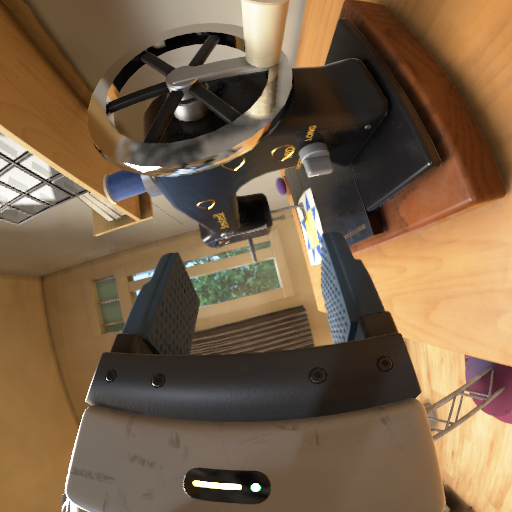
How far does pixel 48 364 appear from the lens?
1392mm

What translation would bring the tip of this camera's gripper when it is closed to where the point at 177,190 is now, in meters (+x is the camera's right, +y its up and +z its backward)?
(-0.067, 0.065, -0.077)

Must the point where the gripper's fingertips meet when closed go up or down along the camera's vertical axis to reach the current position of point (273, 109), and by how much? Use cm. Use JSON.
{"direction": "up", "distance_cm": 8.5}

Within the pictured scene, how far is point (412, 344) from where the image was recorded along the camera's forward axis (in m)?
1.458

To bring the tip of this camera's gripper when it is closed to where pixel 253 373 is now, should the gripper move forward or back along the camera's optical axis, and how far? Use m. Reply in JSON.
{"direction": "back", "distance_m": 0.071}

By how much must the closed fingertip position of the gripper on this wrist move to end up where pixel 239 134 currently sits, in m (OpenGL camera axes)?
(-0.007, 0.068, 0.015)

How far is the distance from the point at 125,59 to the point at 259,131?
0.403 ft

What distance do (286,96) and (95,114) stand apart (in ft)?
0.383

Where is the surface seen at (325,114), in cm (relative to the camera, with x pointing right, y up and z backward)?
(5.0, 10.1, -15.7)

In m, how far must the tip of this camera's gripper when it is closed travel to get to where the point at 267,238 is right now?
1.505

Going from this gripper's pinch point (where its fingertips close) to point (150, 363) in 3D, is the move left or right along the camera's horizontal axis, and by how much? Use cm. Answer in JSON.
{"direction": "left", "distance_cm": 3.0}

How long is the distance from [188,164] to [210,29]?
11.9cm

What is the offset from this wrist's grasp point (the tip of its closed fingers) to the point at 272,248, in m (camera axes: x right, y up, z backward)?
(0.107, 0.056, -1.491)

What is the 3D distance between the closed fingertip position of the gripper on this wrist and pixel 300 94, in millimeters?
133

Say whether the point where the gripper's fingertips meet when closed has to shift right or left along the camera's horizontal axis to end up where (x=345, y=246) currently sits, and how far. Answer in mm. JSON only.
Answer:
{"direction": "right", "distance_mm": 40}

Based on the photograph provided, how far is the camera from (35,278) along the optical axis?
4.969ft

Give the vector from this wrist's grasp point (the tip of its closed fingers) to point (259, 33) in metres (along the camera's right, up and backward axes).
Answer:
(0.003, 0.122, 0.037)

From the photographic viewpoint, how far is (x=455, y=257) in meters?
0.205

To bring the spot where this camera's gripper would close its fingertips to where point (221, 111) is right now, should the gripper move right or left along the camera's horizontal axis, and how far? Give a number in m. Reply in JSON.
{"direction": "left", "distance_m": 0.018}

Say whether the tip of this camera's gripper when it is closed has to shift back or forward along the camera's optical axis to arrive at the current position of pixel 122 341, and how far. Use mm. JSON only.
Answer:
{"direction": "back", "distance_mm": 51}
